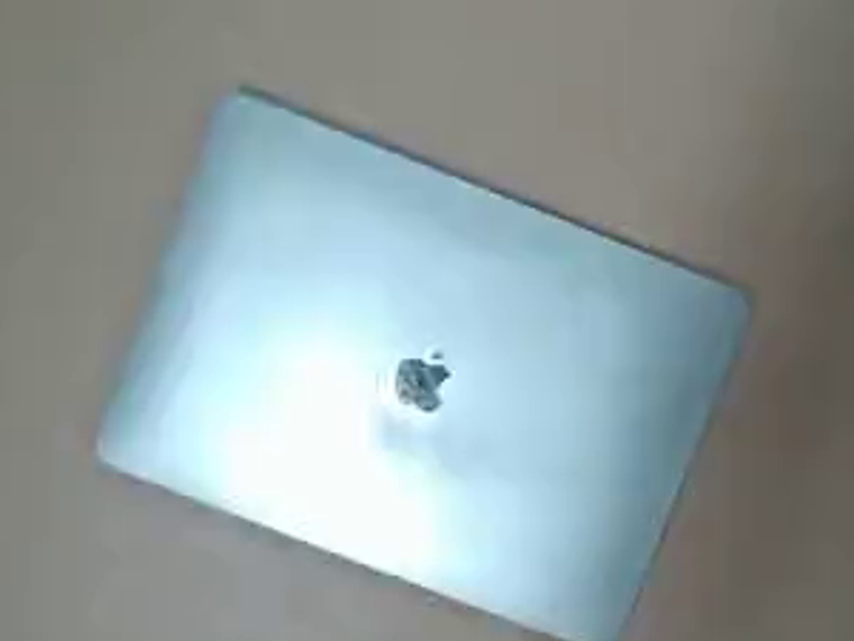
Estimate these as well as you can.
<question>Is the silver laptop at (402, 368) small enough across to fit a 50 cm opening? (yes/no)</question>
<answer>Yes.</answer>
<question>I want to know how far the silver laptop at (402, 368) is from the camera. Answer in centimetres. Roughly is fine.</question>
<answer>60 cm.</answer>
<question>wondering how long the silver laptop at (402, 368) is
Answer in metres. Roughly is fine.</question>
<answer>0.31 m.</answer>
